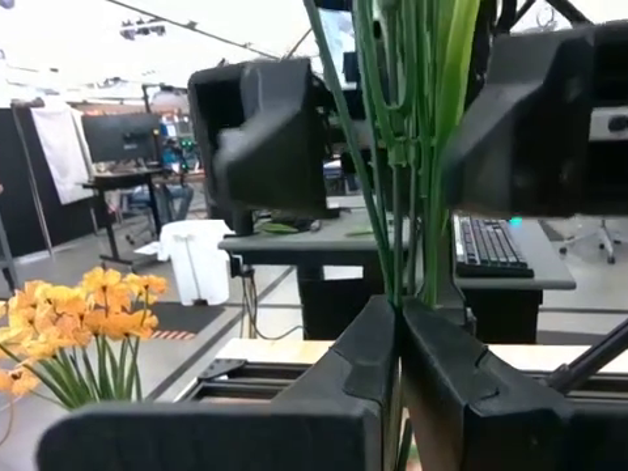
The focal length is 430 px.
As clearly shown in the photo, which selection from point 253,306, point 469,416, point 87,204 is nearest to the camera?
point 469,416

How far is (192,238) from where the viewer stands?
3171 mm

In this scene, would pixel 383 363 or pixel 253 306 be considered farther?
pixel 253 306

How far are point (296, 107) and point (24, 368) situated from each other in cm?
29.4

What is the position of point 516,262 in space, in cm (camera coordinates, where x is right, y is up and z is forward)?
(41.8, -5.5, 83.7)

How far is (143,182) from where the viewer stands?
13.787ft

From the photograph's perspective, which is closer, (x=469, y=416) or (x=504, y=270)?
(x=469, y=416)

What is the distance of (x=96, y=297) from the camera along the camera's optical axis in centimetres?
35.6

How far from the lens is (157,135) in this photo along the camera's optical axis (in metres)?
4.158

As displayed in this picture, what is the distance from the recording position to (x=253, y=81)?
15.9 centimetres

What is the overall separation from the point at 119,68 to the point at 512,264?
5030 mm

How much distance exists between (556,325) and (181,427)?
280.9cm

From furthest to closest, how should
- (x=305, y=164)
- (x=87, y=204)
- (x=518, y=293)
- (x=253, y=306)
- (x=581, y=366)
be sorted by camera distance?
(x=87, y=204), (x=253, y=306), (x=518, y=293), (x=581, y=366), (x=305, y=164)

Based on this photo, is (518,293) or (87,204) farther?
(87,204)

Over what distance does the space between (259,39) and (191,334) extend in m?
3.118

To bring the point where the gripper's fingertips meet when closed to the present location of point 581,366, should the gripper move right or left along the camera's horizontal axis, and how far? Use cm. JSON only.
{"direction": "right", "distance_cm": 32.2}

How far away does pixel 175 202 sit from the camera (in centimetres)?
491.2

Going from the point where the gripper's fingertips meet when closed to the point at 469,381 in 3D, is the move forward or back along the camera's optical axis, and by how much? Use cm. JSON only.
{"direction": "back", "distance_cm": 4.7}

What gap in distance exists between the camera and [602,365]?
49.6cm

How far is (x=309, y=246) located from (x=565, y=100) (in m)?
0.845

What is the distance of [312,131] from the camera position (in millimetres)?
150

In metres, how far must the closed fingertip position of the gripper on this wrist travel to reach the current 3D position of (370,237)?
0.838

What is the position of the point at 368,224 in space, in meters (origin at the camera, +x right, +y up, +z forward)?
(0.135, 0.027, 1.033)

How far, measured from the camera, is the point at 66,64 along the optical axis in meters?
4.852

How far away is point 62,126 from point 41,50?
2.578 ft

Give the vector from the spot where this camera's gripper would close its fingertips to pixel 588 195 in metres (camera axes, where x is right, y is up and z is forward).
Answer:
(0.069, 0.033, 0.023)

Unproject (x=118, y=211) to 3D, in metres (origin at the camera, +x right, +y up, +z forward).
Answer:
(-2.313, 0.288, 5.297)
